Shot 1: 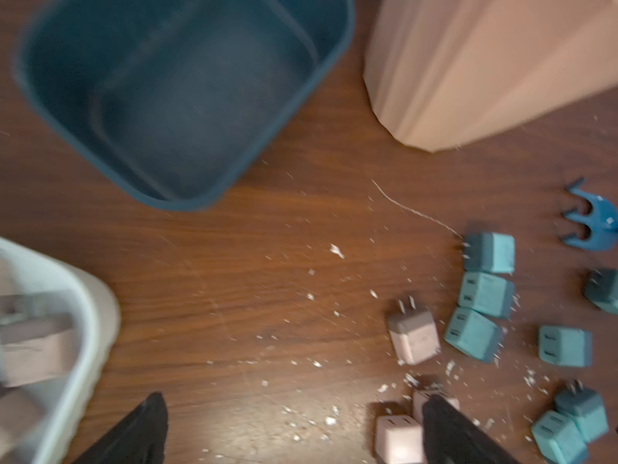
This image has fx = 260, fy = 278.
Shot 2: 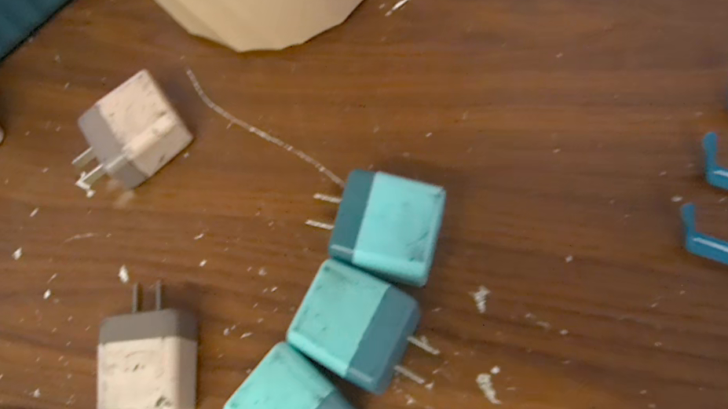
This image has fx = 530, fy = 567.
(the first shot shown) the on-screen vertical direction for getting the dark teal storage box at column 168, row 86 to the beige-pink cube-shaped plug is down
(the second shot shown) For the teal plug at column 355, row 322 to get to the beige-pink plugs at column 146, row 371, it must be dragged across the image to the left.
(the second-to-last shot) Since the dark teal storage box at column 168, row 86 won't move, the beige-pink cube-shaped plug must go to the left in the image to meet it.
